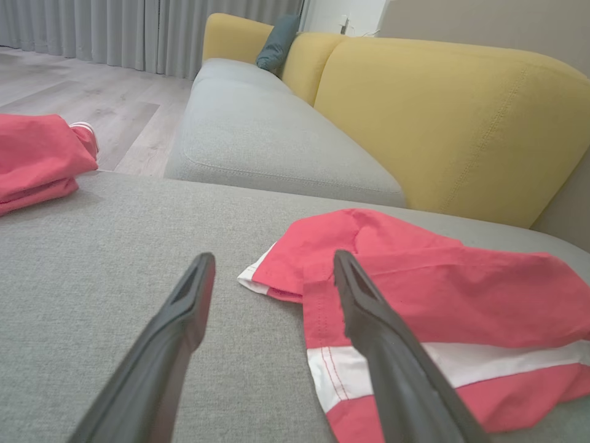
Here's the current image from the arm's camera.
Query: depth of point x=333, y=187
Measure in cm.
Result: 66.7 cm
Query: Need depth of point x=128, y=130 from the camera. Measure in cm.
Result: 156.2 cm
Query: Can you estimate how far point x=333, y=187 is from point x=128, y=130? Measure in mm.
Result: 1389 mm
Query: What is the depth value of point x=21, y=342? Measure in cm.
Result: 16.9 cm
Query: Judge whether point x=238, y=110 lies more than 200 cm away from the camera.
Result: No
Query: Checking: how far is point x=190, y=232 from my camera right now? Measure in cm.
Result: 30.5 cm
